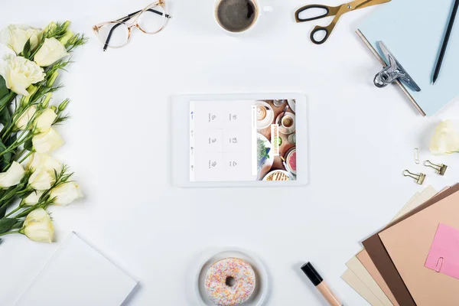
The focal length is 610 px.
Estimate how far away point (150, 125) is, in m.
0.950
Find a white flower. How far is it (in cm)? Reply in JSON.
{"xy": [50, 52], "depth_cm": 90.8}
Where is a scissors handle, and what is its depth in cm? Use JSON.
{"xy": [314, 7], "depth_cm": 94.4}
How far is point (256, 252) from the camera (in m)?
0.942
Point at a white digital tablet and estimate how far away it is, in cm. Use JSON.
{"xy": [239, 139], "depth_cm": 93.4}
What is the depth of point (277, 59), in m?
0.947
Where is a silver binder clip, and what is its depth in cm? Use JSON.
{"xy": [393, 72], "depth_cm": 91.2}
